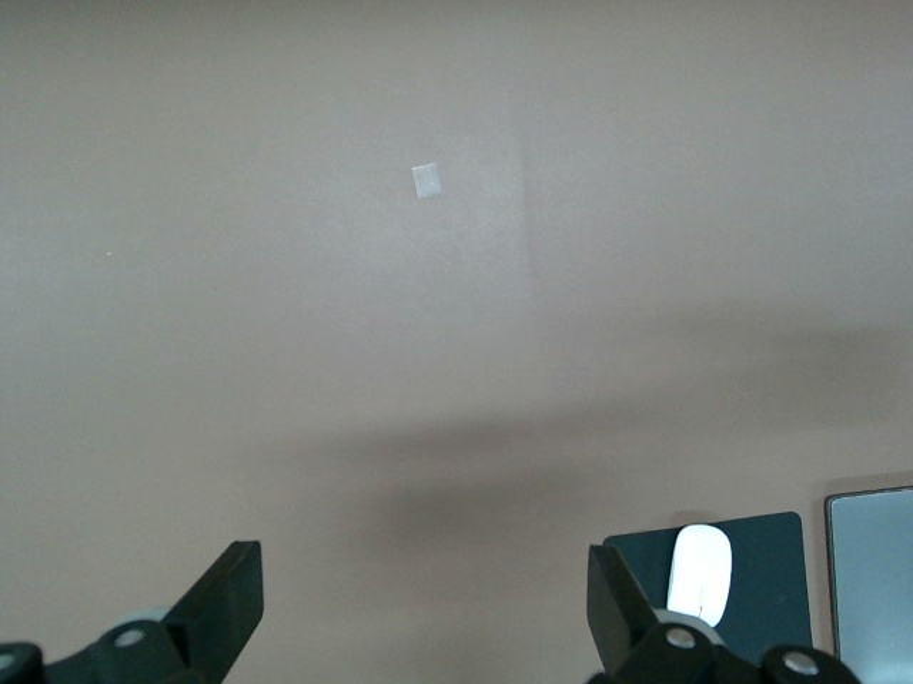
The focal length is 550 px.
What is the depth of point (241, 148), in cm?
53.5
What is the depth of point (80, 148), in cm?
53.6
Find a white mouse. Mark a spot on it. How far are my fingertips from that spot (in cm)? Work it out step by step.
Where the fingertips would meet: pixel (426, 557), depth ≈ 16.4 cm
White mouse: pixel (702, 559), depth ≈ 55.0 cm
Ahead = object depth - fingertip depth = 55.0 - 16.4 = 38.6 cm
Right of the fingertips ≈ 25.2 cm
Down from the fingertips ≈ 15.0 cm
Straight-line distance = √(ahead² + right² + down²) = √(38.6² + 25.2² + 15.0²) = 48.5 cm
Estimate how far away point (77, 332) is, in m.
0.553
